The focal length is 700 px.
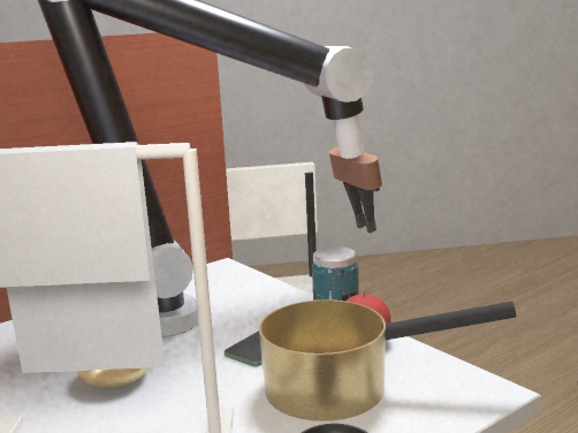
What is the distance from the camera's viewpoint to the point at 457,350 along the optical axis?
276.8cm

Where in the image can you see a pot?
(341, 372)

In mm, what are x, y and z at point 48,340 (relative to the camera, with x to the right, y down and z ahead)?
(-279, 144, 805)

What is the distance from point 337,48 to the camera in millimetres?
1125

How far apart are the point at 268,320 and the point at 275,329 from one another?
0.083ft

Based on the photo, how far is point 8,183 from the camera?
728mm

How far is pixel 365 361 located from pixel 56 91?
2.366 feet

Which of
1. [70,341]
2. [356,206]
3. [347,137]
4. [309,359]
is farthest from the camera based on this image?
[356,206]

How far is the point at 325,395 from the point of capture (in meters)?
0.87

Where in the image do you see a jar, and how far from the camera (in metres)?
[335,273], 1.109 metres

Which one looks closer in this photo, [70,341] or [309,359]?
[70,341]

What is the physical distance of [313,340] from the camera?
3.371ft

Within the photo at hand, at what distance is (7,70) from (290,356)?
2.259ft

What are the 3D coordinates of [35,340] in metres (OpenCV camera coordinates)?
(-0.295, 0.144, 0.806)

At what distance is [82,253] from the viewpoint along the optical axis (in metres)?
0.75

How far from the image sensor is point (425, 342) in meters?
2.85

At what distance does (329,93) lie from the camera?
3.719 feet

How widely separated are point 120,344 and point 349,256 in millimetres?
439
